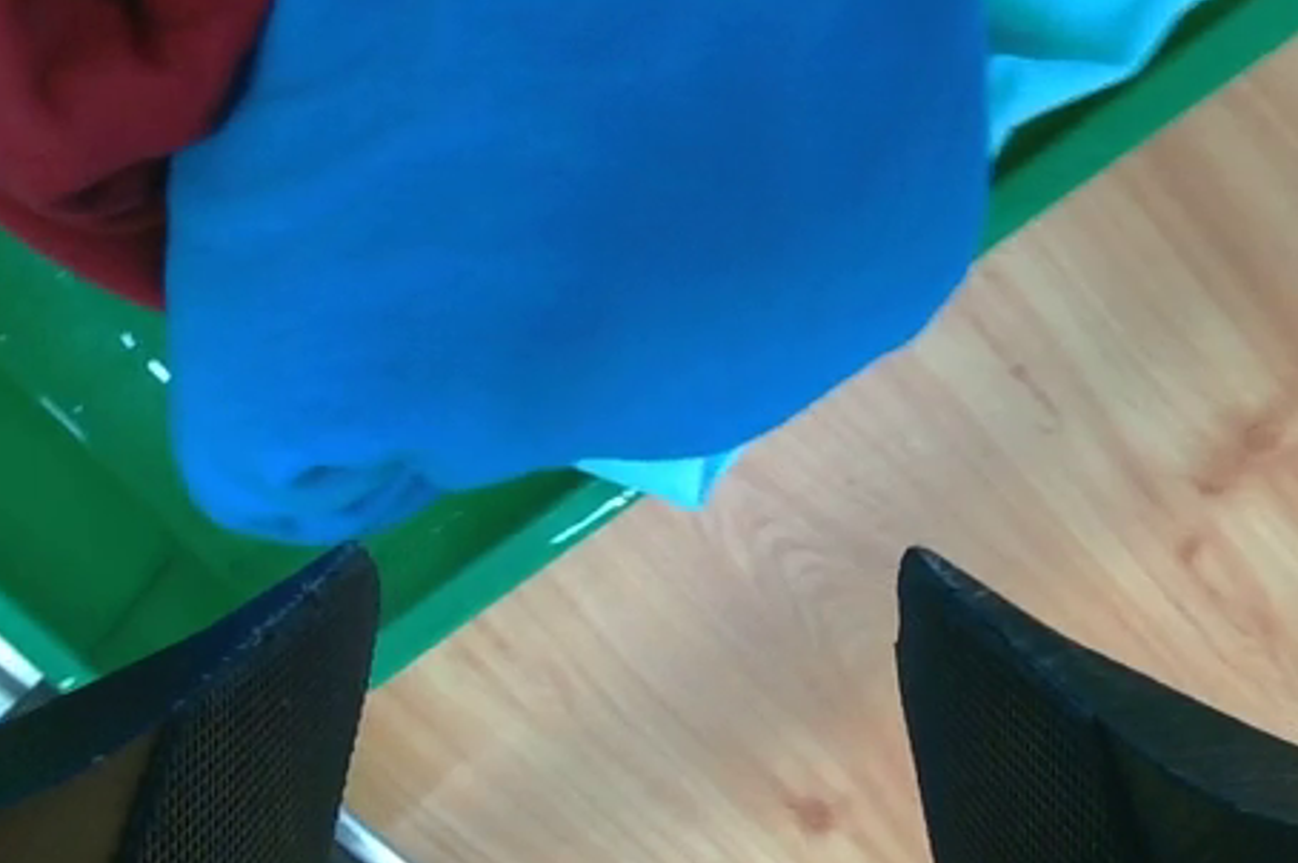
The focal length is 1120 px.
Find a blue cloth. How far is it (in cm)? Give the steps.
Pixel: (596, 161)
Edge pixels: (210, 138), (984, 138)
Apparent size = 984 - 210 = 774 px
Actual size ≈ 13.6 cm
Distance from the camera = focal length * actual size / apparent size = 1120 * 13.6 / 774 = 19.7 cm
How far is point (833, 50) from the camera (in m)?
0.176
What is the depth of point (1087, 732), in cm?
8.9
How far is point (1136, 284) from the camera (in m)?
0.289
